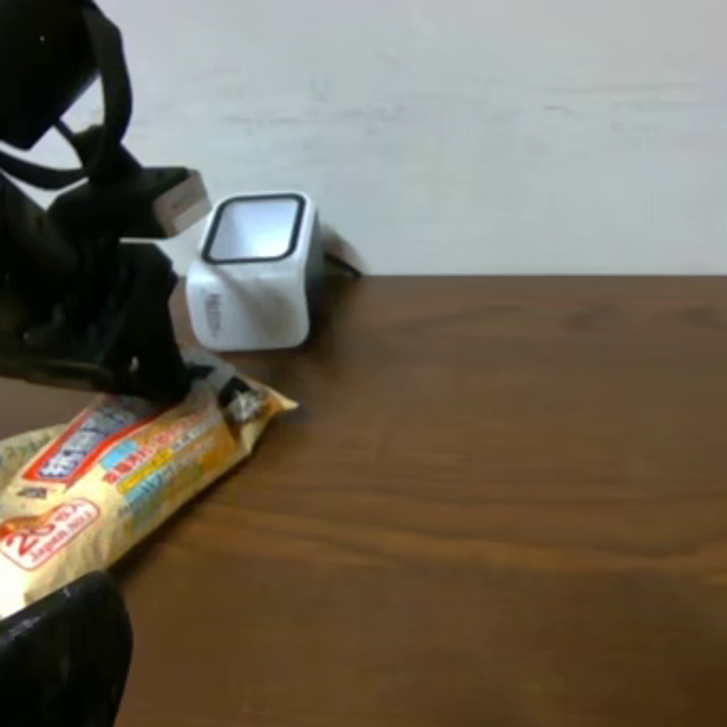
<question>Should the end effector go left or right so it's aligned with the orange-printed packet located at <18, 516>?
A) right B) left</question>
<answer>B)</answer>
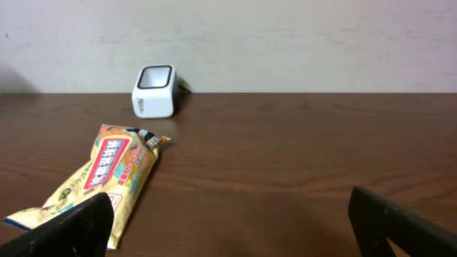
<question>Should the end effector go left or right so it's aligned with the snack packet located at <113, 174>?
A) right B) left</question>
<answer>B)</answer>
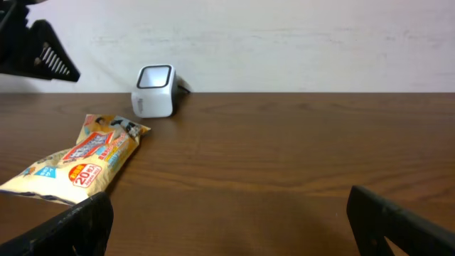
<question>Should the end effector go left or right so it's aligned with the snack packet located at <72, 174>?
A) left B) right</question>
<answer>A)</answer>
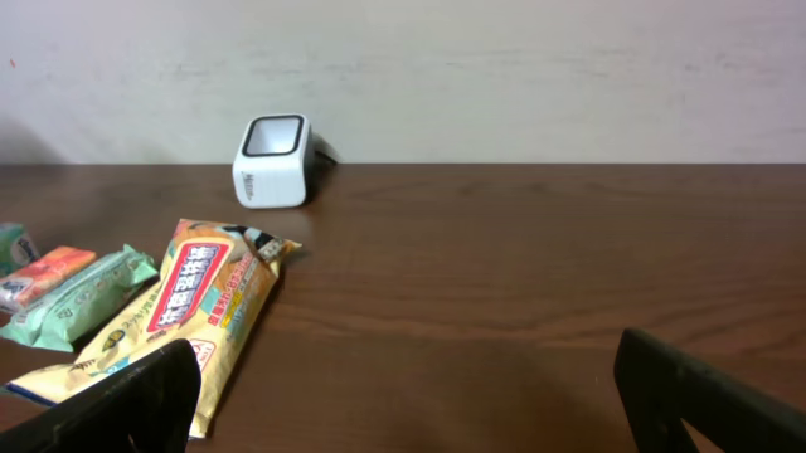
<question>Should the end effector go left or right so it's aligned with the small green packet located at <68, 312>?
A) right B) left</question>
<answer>B)</answer>
